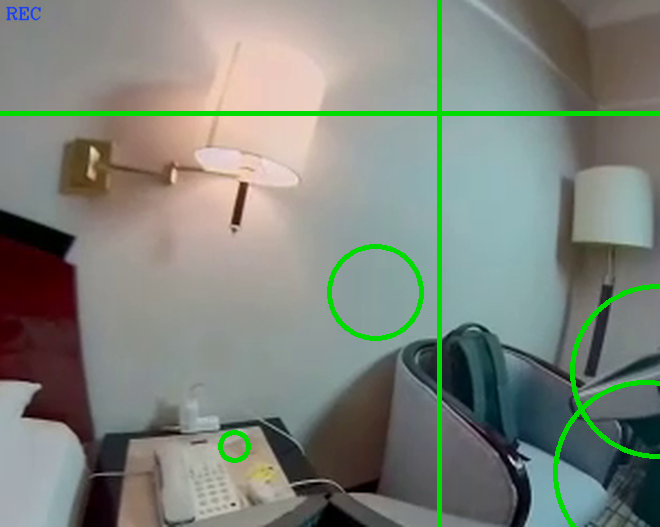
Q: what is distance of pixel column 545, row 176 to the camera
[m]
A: 1.52
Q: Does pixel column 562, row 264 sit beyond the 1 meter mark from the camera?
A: yes
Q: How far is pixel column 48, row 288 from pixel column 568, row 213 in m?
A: 2.31
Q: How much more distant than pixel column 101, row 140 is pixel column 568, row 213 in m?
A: 0.98
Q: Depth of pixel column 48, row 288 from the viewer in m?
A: 0.63
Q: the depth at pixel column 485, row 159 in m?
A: 1.28
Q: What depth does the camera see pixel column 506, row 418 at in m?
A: 0.94
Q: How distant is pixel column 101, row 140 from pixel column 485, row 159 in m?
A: 1.32
